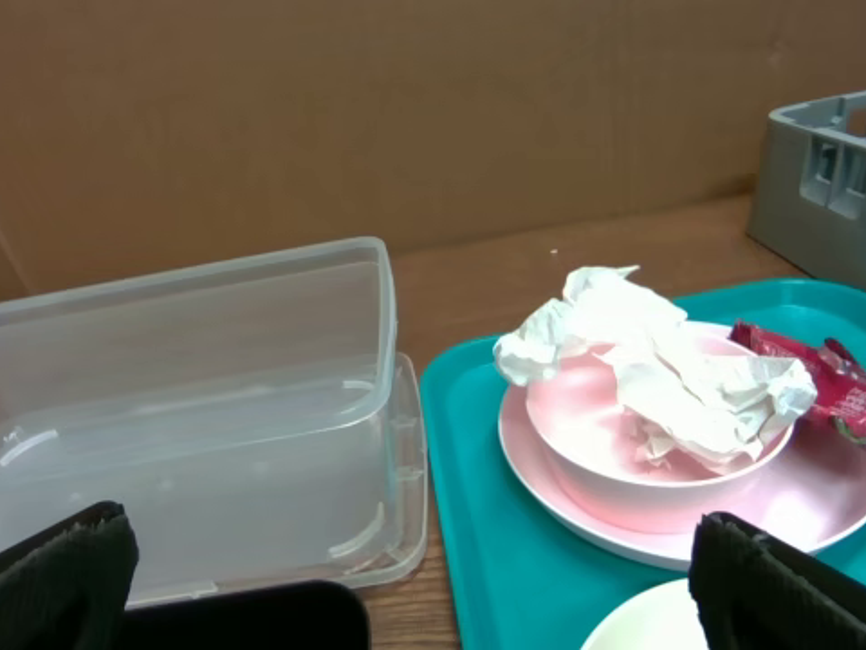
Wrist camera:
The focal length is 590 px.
### What lateral correction lines the TCP up with the bowl at (643, 497)? (in centimetres)
right by 9.4

### How far would the fingers have to move in a straight line to touch the teal plastic serving tray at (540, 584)? (in centimetres) Number only.
19.3

### Distance the end effector must still advance to draw even with the bowl at (643, 497)? (in centimetres) Number only.
11.4

